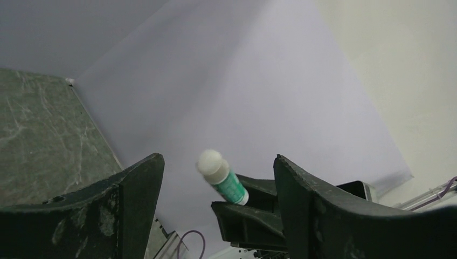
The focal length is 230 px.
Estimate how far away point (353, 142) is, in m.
0.829
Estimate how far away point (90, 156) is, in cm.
75.0
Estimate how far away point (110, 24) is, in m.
0.759
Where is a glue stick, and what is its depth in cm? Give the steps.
Pixel: (213, 167)
Edge pixels: (213, 187), (232, 171)
Size in pixels = sqrt((232 - 213)^2 + (187 - 171)^2) = 25 px
Real size: about 1.7 cm
Depth = focal length * real size / size in pixels = 230 * 1.7 / 25 = 15.6 cm
